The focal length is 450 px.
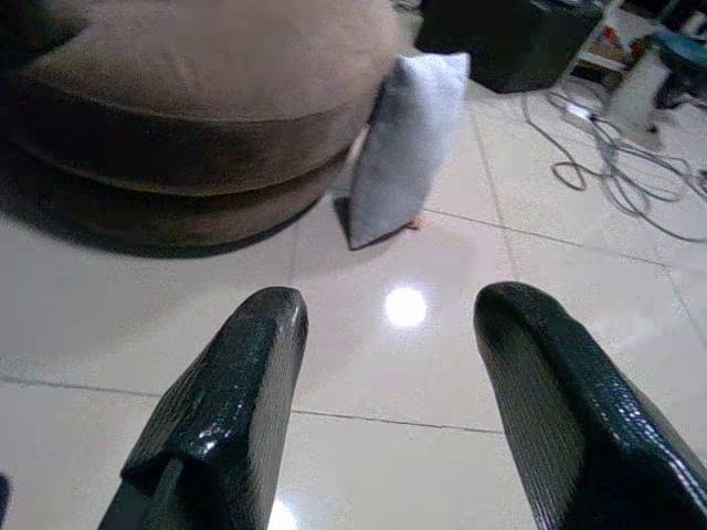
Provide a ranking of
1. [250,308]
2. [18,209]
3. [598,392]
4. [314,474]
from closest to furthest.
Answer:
1. [598,392]
2. [250,308]
3. [314,474]
4. [18,209]

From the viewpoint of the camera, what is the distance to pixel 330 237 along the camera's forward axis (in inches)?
40.15

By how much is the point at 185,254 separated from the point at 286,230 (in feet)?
0.72

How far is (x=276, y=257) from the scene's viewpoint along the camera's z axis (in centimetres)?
94.4

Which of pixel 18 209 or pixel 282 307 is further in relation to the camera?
pixel 18 209

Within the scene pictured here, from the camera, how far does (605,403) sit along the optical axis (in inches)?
2.42

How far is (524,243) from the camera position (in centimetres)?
122.2

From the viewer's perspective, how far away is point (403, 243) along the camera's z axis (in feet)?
3.55

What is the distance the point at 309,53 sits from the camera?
0.70 m

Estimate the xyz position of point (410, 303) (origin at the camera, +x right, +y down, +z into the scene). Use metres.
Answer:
(0.114, 0.078, 0.977)

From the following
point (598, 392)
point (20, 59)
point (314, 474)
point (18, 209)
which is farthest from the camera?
point (18, 209)

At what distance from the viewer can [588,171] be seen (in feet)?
5.09

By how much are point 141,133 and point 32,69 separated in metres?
0.14

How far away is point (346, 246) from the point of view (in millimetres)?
1018

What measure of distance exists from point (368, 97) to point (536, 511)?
0.81 metres

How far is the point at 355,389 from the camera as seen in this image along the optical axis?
83.3 centimetres

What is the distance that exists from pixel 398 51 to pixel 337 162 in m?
0.25

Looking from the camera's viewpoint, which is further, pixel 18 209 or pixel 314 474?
pixel 18 209

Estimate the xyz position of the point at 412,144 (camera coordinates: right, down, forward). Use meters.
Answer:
(0.108, -0.240, 0.885)

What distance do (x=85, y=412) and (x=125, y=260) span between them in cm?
29.7

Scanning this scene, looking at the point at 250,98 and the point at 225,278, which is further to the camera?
the point at 225,278

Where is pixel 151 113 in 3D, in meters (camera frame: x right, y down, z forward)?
(-0.270, -0.202, 0.590)

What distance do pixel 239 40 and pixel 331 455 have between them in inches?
26.26
